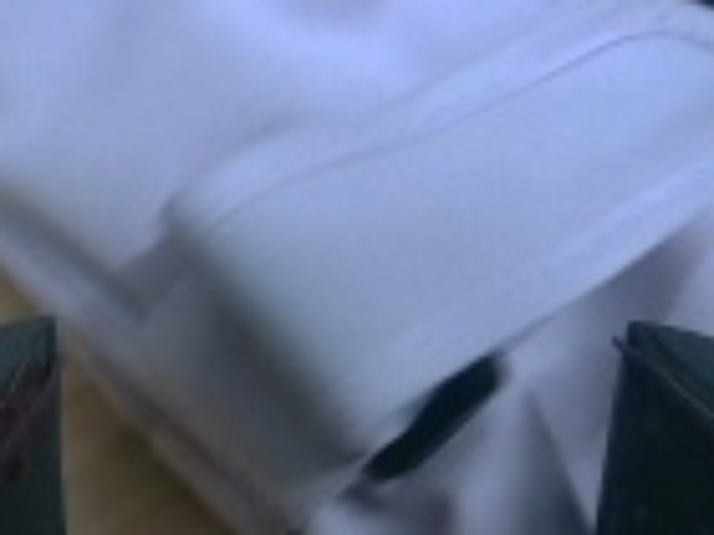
Say how far the spot at (609, 191) is from the spot at (140, 532). In cm, please. Round it. Tell me briefly.
=> It comes to 8 centimetres.
So how far away from us is the spot at (553, 252) in this picture (cm)? Round it. Tell me briefly.
=> Roughly 10 centimetres.
which one is more distant the spot at (527, 140) or the spot at (140, 532)
Tell me briefly.
=> Farther: the spot at (140, 532)
How far from the camera would you say the lilac glove near (578, 196) is (cm)? Round it. Tell me briefly.
=> Depth: 10 centimetres.
